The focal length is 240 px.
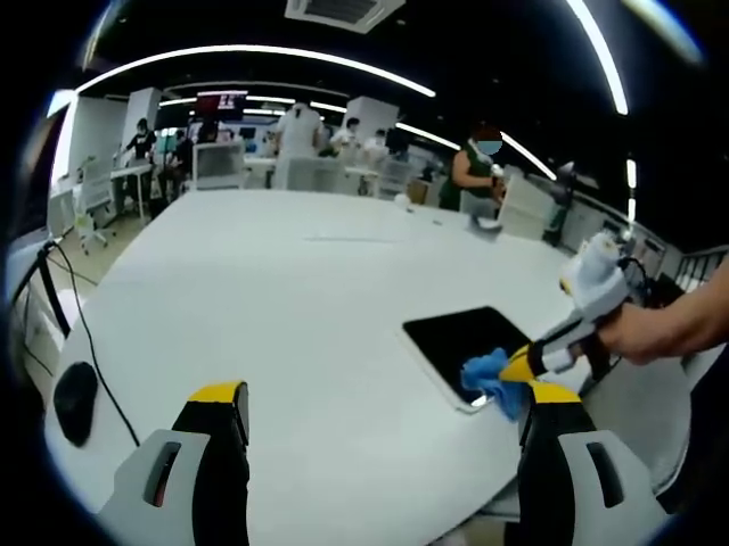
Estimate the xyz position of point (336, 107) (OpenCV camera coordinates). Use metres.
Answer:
(-1.030, -4.238, 4.848)

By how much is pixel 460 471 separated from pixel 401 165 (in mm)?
3593

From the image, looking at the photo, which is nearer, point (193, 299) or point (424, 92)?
point (193, 299)

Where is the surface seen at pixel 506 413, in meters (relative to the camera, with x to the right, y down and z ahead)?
(0.152, 0.160, 0.227)

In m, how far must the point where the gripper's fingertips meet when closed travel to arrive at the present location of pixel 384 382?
0.140

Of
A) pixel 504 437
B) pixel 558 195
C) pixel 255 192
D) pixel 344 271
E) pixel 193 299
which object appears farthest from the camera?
pixel 558 195

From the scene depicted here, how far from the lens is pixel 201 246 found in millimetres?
413

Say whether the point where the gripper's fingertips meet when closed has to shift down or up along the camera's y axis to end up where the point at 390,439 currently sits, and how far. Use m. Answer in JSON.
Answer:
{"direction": "down", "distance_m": 0.097}

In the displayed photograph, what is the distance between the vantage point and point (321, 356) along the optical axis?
0.262m

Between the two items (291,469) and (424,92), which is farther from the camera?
(424,92)

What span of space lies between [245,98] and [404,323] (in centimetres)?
292.5

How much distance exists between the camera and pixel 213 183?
1.579 metres

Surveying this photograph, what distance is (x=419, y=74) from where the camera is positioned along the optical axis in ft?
11.248

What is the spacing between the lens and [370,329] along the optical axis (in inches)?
12.82

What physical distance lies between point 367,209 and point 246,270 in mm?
675

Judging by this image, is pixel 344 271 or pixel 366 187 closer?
pixel 344 271

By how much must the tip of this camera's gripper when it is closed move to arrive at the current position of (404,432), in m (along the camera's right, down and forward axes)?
(0.028, 0.096, 0.072)

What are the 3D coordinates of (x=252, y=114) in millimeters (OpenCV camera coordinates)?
(-2877, -3761, 4036)

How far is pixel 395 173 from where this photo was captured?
328.1 cm

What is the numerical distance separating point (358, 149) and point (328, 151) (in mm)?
909

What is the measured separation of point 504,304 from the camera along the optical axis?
1.586 feet

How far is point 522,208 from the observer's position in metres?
1.296

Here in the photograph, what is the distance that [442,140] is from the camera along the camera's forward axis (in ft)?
17.124

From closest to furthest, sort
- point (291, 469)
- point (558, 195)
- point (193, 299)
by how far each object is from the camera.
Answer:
point (291, 469)
point (193, 299)
point (558, 195)

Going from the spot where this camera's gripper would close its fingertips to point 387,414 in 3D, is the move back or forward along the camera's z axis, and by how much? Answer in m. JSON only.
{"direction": "forward", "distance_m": 0.089}

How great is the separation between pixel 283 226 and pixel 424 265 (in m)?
0.377

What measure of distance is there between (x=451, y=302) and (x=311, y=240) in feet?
1.132
